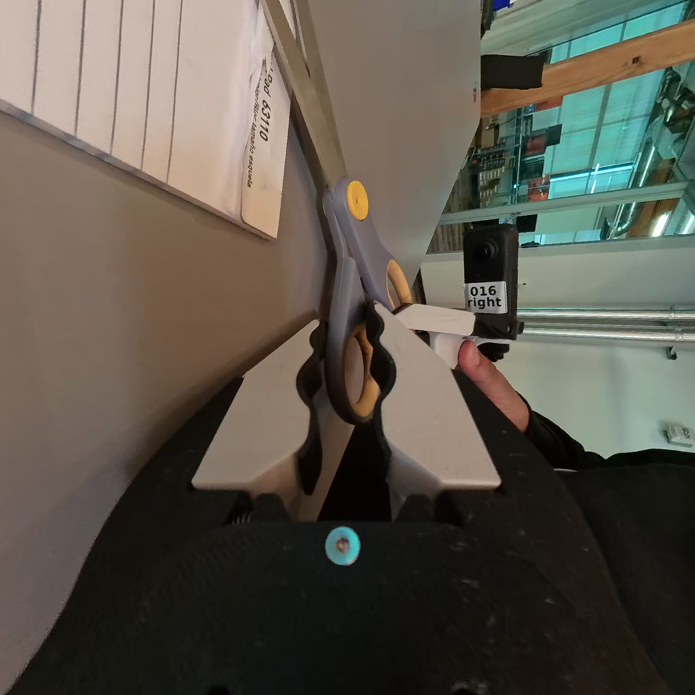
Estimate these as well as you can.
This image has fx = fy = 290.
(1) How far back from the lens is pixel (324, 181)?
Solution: 138 millimeters.
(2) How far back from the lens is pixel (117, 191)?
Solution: 72 millimeters.
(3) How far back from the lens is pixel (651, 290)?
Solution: 2571 millimeters.
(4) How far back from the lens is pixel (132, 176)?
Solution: 75 millimeters.
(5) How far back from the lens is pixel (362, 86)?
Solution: 170 millimeters.
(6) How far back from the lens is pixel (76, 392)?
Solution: 69 millimeters.
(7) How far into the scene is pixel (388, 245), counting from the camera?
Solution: 226 millimeters.
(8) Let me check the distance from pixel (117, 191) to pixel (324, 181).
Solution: 90 millimeters.
